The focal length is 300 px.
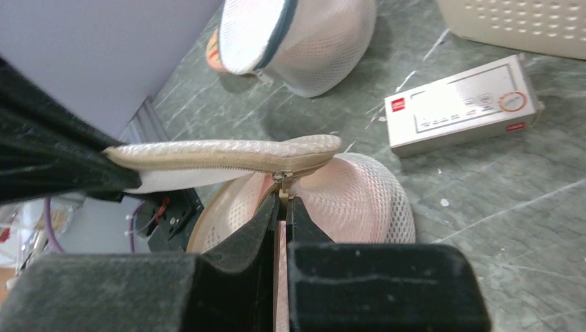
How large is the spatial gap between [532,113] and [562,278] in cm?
11.8

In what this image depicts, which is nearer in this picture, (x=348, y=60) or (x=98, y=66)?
(x=348, y=60)

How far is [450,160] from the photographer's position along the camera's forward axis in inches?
10.86

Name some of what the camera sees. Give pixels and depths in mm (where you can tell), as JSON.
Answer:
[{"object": "plain white mesh bag", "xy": [305, 35]}, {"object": "small white box", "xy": [459, 104], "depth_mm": 253}]

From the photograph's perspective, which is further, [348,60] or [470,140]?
[348,60]

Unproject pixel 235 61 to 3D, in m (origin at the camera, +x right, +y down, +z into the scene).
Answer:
(-0.072, -0.118, 0.342)

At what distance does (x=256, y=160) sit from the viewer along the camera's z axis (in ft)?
0.480

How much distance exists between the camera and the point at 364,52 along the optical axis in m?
0.345

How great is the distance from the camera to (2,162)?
141 mm

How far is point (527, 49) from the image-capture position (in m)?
0.259

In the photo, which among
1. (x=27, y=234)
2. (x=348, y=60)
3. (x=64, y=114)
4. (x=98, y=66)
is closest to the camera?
(x=64, y=114)

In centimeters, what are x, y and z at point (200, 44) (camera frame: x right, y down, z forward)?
(-21.3, -25.9, 64.6)

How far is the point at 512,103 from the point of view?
0.229 m

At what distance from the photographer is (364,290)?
0.031 meters

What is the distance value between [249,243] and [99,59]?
27.41 inches

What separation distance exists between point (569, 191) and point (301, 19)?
25.9 cm

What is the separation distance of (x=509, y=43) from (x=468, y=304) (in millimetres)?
315

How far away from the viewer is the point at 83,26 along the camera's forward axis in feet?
1.852
